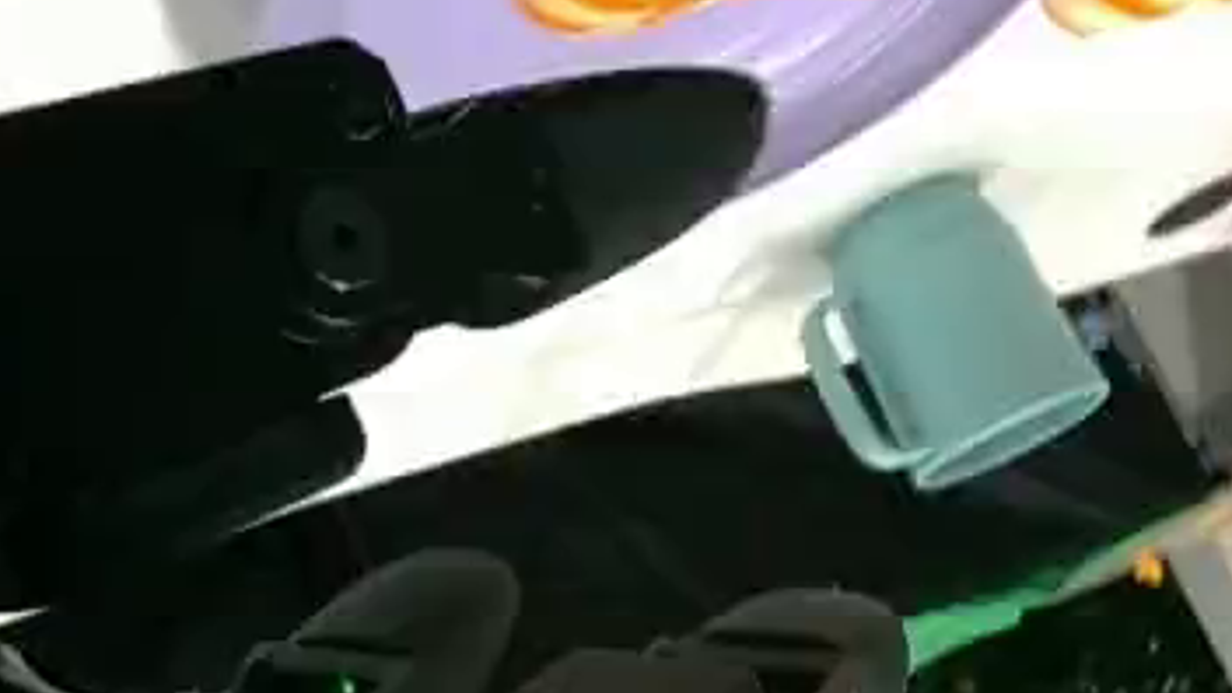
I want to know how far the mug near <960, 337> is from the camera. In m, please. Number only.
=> 0.479
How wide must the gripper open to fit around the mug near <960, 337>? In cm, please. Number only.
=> 9.2
